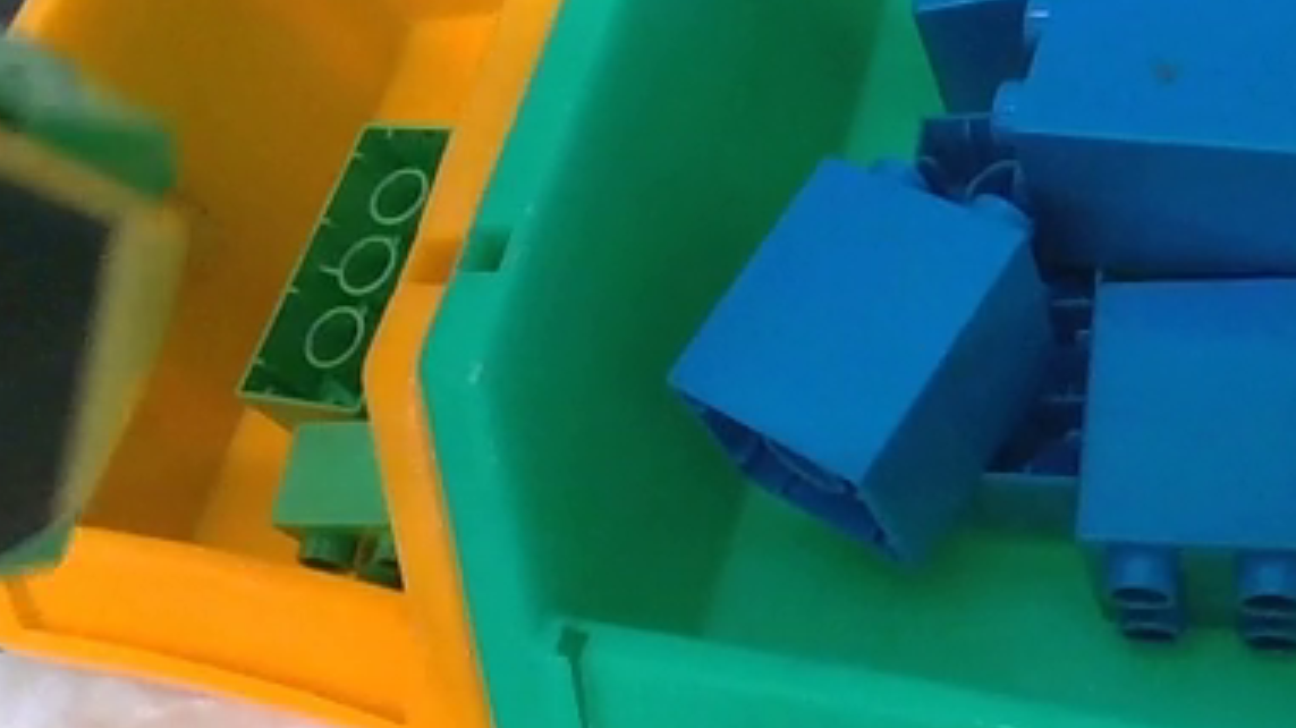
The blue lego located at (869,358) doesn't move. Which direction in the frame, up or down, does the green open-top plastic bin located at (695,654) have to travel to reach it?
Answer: up
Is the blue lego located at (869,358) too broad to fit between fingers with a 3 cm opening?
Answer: yes
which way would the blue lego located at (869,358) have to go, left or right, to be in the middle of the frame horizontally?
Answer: left
